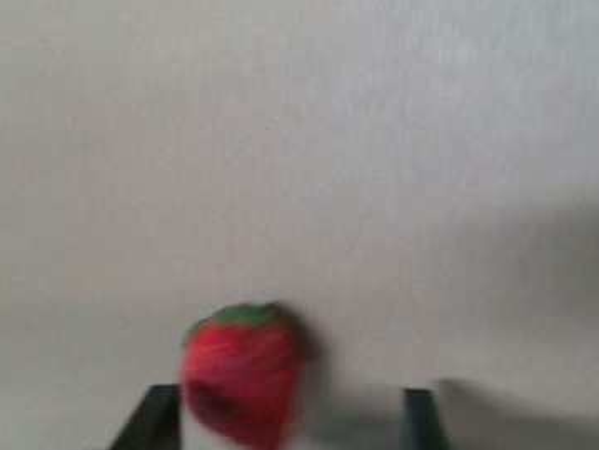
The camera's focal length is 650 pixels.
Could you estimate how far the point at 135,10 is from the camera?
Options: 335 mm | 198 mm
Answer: 198 mm
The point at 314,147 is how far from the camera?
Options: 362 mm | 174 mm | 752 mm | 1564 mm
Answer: 174 mm
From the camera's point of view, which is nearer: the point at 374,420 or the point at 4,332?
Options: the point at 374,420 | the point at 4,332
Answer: the point at 374,420
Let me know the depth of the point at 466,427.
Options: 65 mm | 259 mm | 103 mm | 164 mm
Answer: 164 mm
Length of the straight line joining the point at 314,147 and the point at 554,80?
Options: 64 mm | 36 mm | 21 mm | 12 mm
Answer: 64 mm
